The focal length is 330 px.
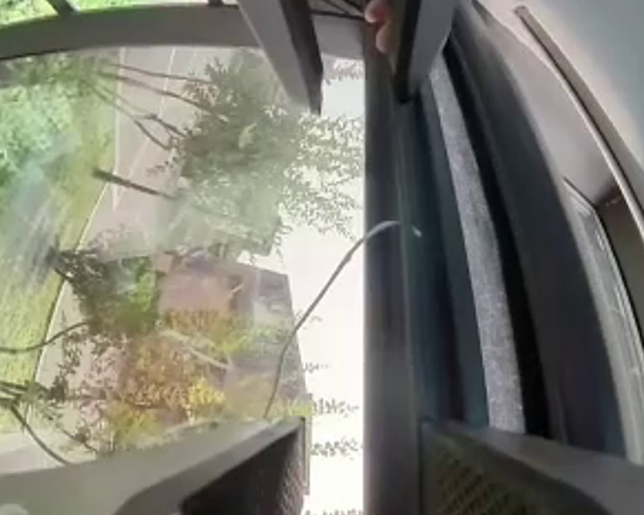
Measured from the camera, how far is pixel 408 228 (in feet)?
0.428

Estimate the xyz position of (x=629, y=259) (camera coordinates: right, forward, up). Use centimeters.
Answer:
(68.0, 57.2, -0.5)

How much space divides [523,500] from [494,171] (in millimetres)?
152

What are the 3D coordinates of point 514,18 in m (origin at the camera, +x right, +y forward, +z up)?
(0.242, 0.339, 0.313)

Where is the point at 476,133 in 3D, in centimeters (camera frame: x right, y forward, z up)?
(8.8, 17.5, 7.2)

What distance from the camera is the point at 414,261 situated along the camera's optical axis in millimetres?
126

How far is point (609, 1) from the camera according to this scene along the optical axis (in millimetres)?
280

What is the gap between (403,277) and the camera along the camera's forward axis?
0.401 feet

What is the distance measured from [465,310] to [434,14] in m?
0.135

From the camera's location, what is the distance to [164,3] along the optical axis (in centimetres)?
34.1

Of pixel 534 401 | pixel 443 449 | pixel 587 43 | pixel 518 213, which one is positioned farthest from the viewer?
pixel 587 43

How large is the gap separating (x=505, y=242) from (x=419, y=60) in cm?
10.0

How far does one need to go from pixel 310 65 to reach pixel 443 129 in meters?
0.075

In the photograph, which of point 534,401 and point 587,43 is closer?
point 534,401

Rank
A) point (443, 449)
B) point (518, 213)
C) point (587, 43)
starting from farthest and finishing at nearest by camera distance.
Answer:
point (587, 43) → point (518, 213) → point (443, 449)

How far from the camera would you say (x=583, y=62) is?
0.370m

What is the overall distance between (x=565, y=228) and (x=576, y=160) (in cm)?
60.4

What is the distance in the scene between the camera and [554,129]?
0.498m

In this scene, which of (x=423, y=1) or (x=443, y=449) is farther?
(x=423, y=1)

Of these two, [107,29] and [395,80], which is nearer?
[395,80]

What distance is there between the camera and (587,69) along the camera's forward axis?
0.377 meters

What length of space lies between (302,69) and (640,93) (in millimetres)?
607

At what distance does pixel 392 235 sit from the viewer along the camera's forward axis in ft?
0.427
